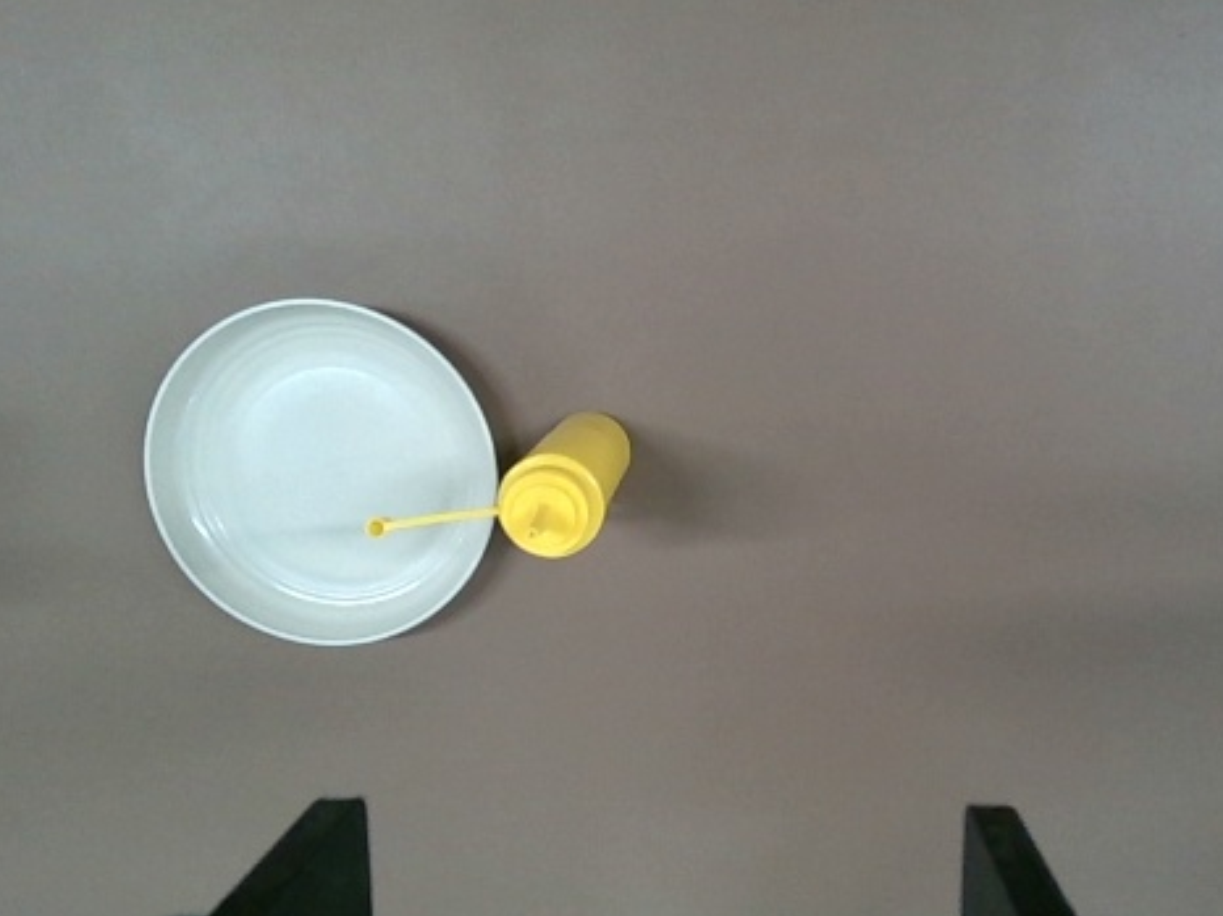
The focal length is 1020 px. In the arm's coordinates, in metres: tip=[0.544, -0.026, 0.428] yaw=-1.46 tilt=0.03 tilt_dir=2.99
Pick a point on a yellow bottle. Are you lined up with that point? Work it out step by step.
Yellow bottle: pixel (557, 492)
Spot straight below the gripper: (721, 452)
Offset right in the picture ≈ -0.068 m
Offset up in the picture ≈ 0.005 m (measured in the arm's xy plane; from this camera angle, the point appears below the landing spot)
Picture right, in the arm's axes = (cos(yaw), sin(yaw)) = (cos(-1.46), sin(-1.46)) = (0.111, -0.994)
Picture up, in the arm's axes = (-sin(yaw), cos(yaw)) = (0.994, 0.111)
Move = offset right * picture right + offset up * picture up = -0.068 * (0.111, -0.994) + 0.005 * (0.994, 0.111) = (-0.003, 0.068) m
Goal = tip + move = (0.544, -0.026) + (-0.003, 0.068) = (0.541, 0.042) m
Distance to move = sqrt((-0.003)^2 + 0.068^2) = 0.068 m
Lined up (within 0.02 m)? 0.068 >= 0.02, so no
